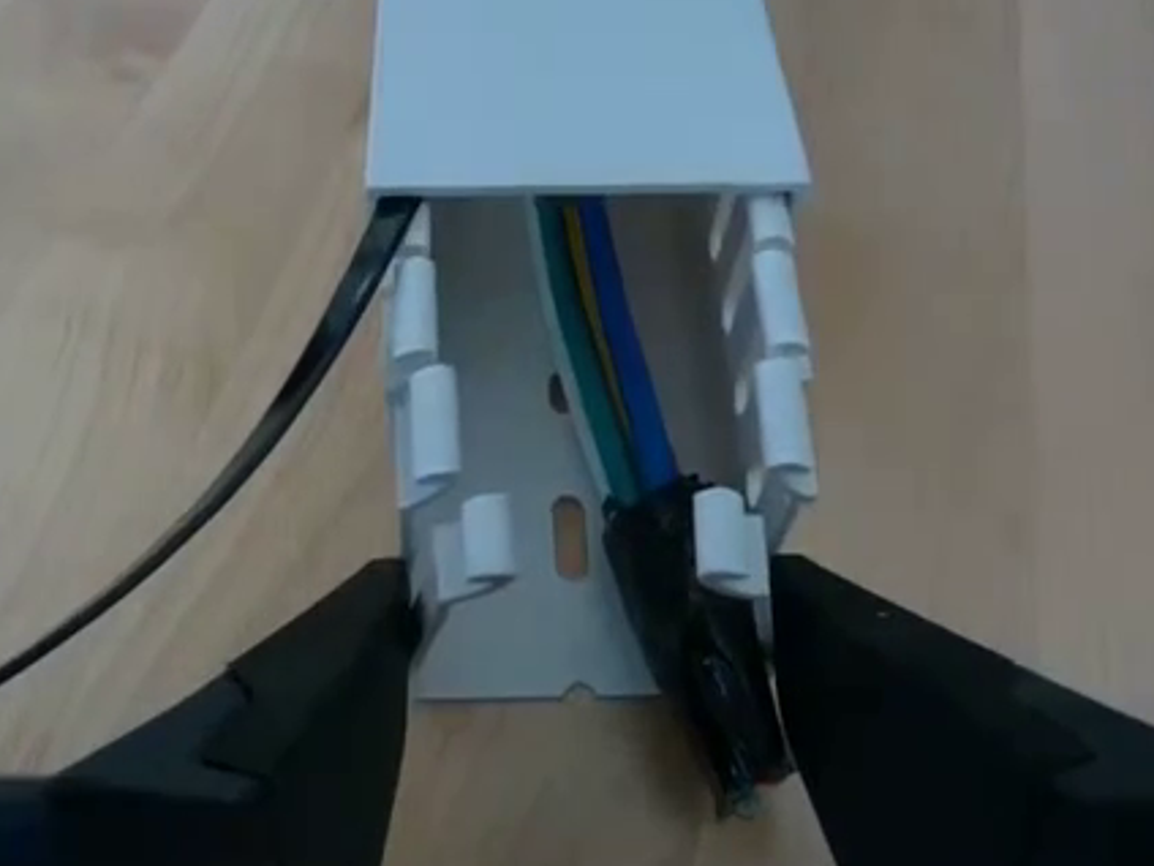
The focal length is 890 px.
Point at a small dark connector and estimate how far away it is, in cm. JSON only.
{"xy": [692, 624], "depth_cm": 10.9}
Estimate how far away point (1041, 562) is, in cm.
12.9
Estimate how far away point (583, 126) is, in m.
0.106
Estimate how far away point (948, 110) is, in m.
0.174
